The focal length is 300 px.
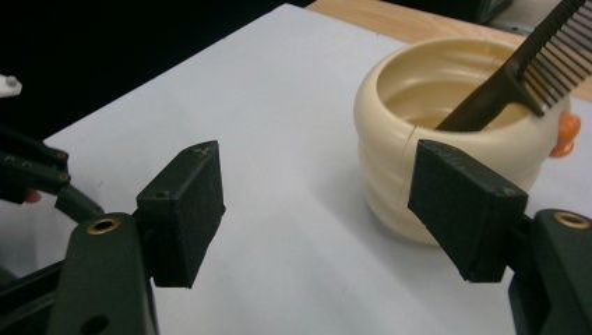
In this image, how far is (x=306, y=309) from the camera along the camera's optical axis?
19.6 centimetres

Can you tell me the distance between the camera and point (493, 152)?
0.133 m

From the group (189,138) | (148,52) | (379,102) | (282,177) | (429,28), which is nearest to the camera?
(379,102)

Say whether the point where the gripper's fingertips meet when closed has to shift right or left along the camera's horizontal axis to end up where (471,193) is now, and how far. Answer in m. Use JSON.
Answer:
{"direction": "right", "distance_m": 0.036}

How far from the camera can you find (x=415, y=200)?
4.19 inches

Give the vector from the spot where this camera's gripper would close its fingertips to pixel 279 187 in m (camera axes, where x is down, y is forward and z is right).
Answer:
(0.009, 0.151, -0.022)

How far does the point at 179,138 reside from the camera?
341 millimetres

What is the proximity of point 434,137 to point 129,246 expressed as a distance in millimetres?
127

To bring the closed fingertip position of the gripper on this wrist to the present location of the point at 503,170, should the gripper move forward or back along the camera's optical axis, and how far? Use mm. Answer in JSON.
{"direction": "forward", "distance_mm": 24}

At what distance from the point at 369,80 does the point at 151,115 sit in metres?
0.312

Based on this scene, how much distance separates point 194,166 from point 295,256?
15.2 cm

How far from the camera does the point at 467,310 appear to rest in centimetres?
17.5

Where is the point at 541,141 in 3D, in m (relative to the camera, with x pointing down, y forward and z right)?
(-0.012, 0.131, 0.108)

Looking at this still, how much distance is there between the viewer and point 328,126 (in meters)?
0.298

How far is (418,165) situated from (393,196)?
83mm

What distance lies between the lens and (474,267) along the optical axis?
7.8 cm

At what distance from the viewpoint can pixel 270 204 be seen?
0.836ft

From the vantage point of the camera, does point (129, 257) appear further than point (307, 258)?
No

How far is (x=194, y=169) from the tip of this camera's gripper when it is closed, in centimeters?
4.7

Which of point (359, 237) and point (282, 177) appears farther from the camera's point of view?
point (282, 177)

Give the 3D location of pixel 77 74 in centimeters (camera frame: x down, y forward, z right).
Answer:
(-22.9, 73.3, -53.0)

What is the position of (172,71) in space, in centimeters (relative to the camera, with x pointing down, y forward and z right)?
(-14.5, 45.2, -18.3)

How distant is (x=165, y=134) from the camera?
353 mm

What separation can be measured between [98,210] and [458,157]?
9.67 inches

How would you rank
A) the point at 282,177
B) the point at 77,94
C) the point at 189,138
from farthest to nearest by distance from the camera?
1. the point at 77,94
2. the point at 189,138
3. the point at 282,177

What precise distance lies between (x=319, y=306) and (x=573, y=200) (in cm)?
18.2

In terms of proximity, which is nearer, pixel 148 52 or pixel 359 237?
pixel 359 237
